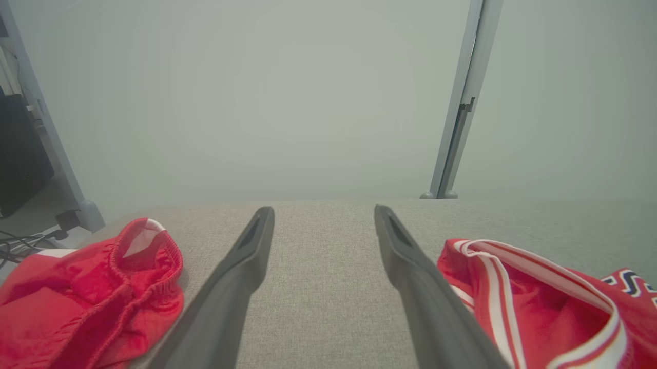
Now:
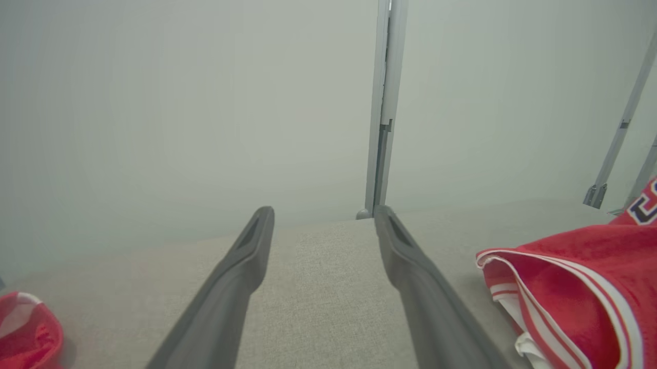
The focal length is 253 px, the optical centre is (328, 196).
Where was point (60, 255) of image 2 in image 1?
[152, 203]
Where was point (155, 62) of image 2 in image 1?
[247, 29]
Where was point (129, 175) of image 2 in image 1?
[214, 136]
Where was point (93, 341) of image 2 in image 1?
[202, 269]
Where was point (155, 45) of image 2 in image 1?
[249, 12]
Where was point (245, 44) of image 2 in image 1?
[332, 12]
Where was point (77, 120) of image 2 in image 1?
[176, 82]
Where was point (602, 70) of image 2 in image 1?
out of view
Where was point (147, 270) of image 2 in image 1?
[239, 218]
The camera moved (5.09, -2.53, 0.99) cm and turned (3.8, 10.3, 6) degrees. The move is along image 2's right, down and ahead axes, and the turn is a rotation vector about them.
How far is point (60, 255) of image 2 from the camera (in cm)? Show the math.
Match in image 1: (152, 203)
Lens distortion: too large to triangulate
Depth by eye: about 57.3 cm
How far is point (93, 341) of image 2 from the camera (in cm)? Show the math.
Match in image 1: (202, 269)
Lens distortion: too large to triangulate
Depth by eye: about 22.2 cm
